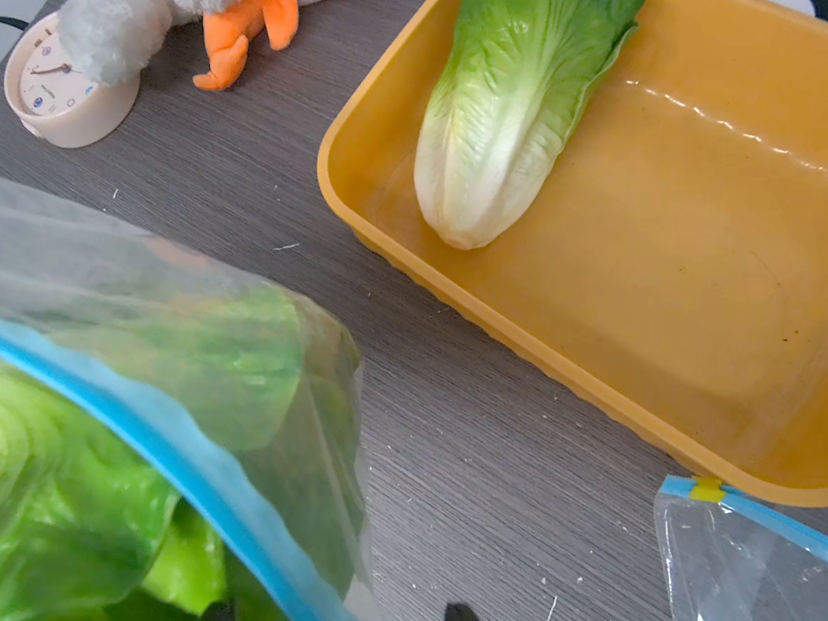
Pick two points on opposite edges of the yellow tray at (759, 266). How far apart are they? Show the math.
Actual span: about 24.0 cm
Opposite edges: (560, 381), (801, 15)
Apparent span = sqrt((801 - 560)^2 + (381 - 15)^2) = 438 px
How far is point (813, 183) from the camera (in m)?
0.299
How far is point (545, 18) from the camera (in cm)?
25.8
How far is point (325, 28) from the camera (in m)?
0.424
